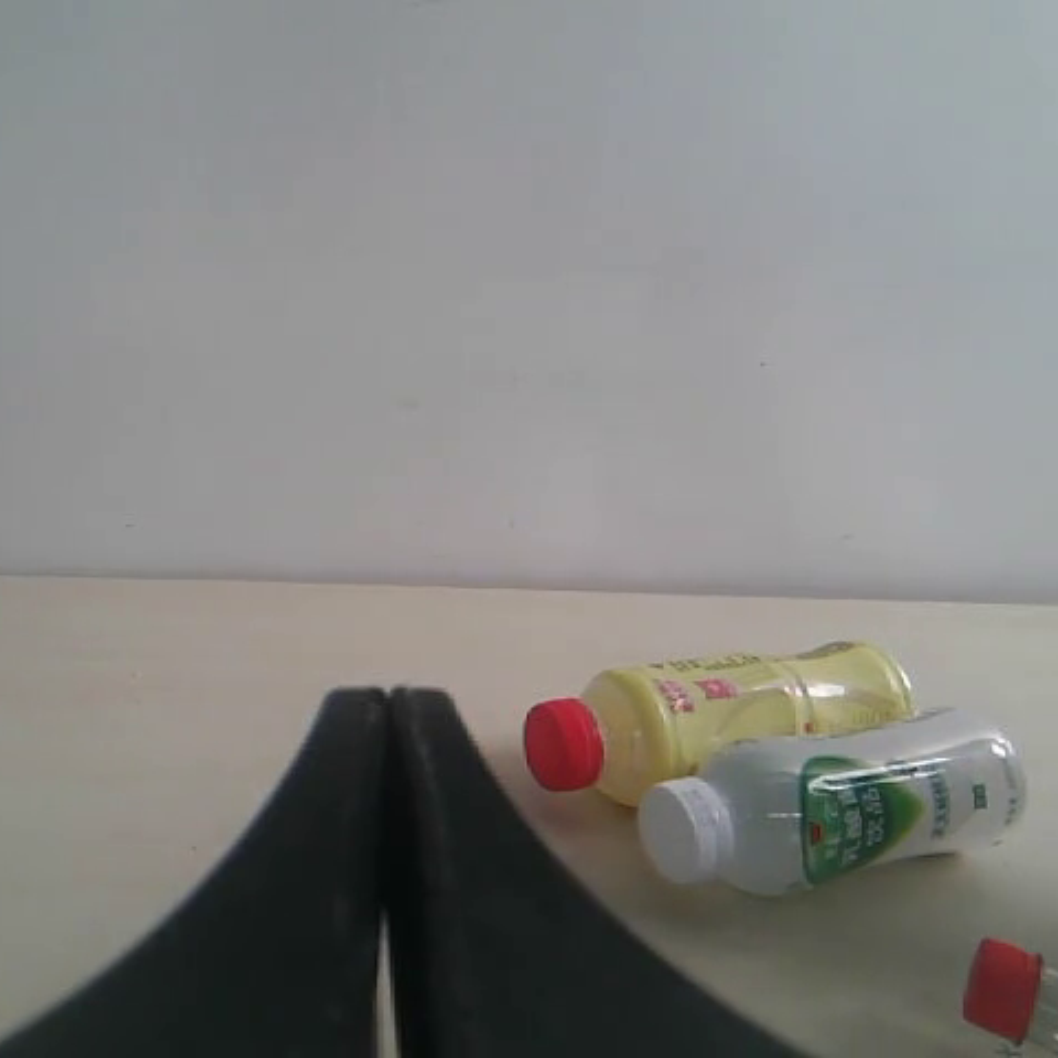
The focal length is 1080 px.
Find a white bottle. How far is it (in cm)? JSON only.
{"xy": [779, 814], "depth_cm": 43.6}
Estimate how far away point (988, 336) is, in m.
0.740
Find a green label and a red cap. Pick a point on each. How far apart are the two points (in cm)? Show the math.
Green label: pixel (862, 805), depth ≈ 44.7 cm
Red cap: pixel (563, 748), depth ≈ 49.1 cm
Gap across the image ≈ 11.5 cm
Depth gap = 49.1 - 44.7 = 4.4 cm
Total distance = √(gap across the image² + depth gap²) = √(11.5² + 4.4²) = 12.3 cm
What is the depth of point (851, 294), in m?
0.715
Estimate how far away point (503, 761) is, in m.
0.541
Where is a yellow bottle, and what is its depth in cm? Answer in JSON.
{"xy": [642, 726], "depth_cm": 48.9}
